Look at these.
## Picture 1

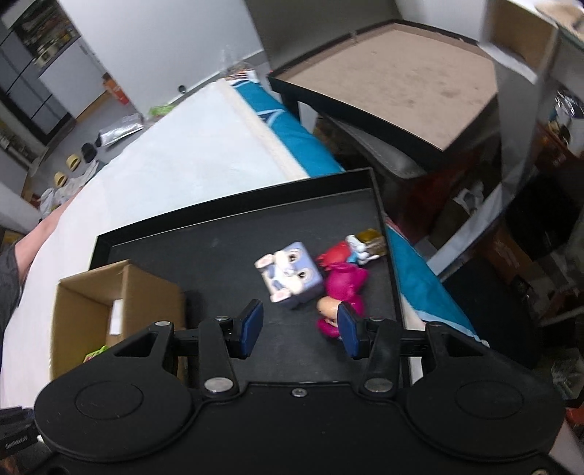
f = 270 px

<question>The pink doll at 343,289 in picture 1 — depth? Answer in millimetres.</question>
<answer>213 millimeters</answer>
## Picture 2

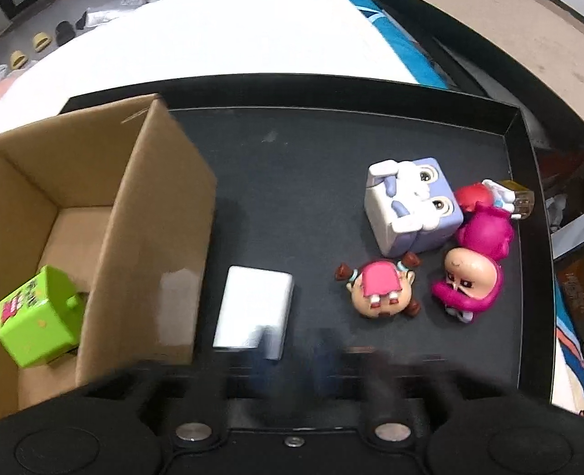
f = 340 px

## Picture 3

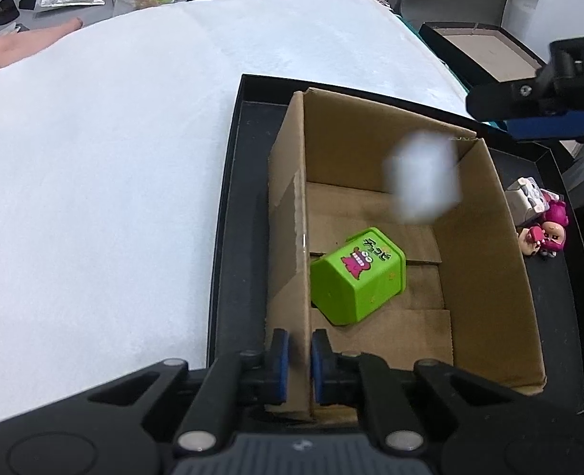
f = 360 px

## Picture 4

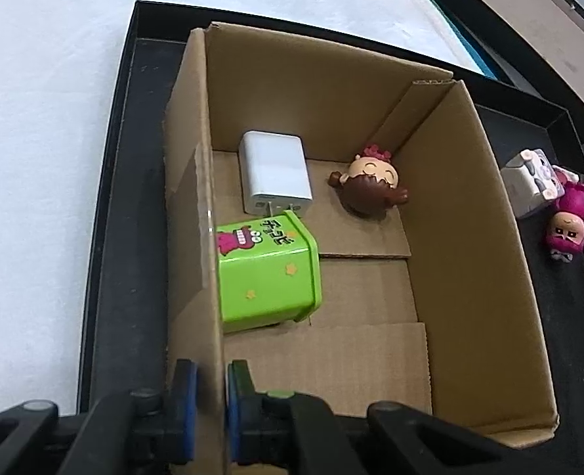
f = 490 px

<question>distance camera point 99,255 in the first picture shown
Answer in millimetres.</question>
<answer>348 millimeters</answer>
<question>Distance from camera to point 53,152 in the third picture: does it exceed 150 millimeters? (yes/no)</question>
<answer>yes</answer>
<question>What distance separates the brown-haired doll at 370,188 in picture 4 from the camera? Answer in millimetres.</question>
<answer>292 millimeters</answer>
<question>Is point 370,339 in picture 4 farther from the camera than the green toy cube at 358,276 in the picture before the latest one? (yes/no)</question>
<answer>yes</answer>
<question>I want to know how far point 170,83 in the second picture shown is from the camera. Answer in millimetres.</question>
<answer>253 millimeters</answer>
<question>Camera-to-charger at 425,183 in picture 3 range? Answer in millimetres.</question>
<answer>302 millimeters</answer>
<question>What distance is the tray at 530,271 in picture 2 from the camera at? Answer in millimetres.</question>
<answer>178 millimeters</answer>
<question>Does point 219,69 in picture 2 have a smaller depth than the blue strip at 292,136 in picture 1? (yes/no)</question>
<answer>yes</answer>
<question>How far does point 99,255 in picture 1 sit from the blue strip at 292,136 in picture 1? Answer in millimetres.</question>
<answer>353 millimeters</answer>
